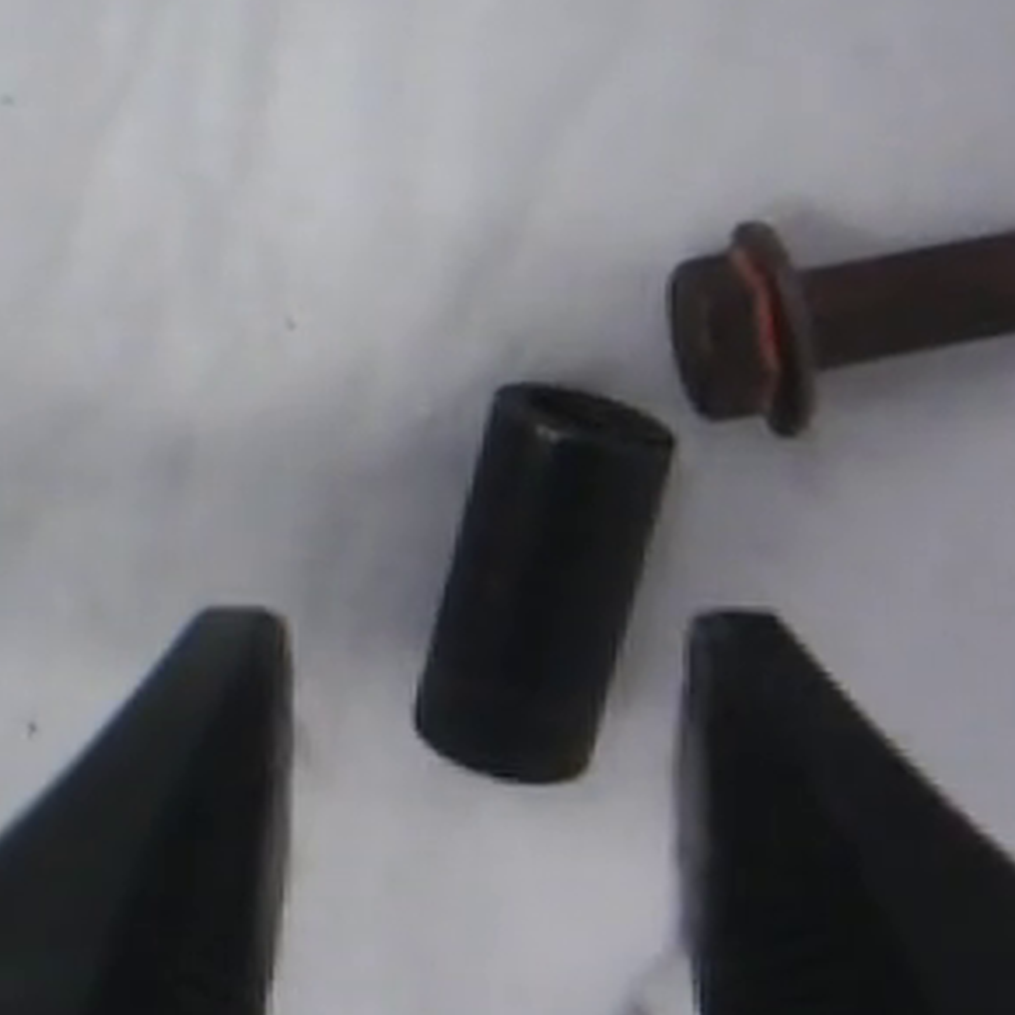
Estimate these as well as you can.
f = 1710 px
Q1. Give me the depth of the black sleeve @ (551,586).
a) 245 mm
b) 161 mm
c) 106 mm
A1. b

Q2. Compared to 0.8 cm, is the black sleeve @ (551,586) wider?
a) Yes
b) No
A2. a

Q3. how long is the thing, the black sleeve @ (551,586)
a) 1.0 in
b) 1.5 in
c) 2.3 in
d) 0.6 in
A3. b

